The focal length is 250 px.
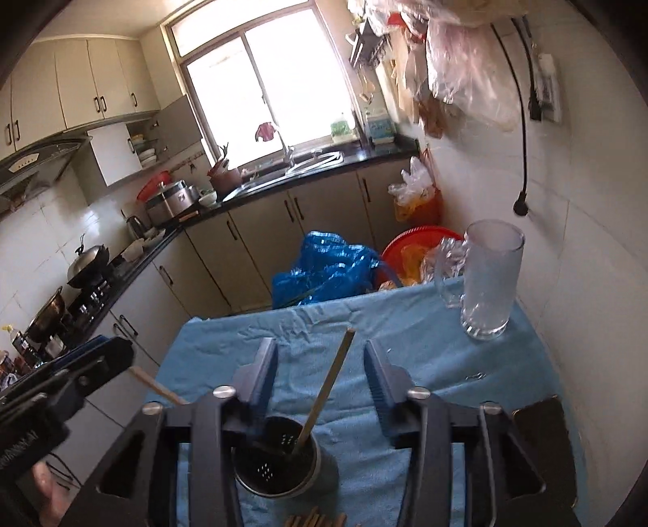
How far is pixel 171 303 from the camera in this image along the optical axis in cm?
119.8

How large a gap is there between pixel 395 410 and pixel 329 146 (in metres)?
1.748

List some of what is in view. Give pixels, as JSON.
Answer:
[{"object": "hanging bags", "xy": [458, 61]}, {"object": "holder", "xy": [280, 466]}]

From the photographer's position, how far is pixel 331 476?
192mm

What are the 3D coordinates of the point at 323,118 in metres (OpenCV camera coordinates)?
(0.029, -1.144, 1.494)

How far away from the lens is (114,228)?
1.287 metres

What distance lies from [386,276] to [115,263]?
157.5cm

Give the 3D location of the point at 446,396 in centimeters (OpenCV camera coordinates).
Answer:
(15.7, 14.4, 25.3)

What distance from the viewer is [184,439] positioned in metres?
0.061

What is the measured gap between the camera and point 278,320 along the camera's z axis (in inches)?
18.47

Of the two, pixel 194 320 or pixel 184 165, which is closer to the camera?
pixel 194 320

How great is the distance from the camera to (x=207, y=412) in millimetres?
65

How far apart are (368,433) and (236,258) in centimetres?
140.9

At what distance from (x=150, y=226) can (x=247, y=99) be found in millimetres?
1185

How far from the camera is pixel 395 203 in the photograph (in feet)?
3.418

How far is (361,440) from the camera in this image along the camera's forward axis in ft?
0.815

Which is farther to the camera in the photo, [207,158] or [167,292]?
[207,158]

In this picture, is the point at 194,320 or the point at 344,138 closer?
the point at 194,320
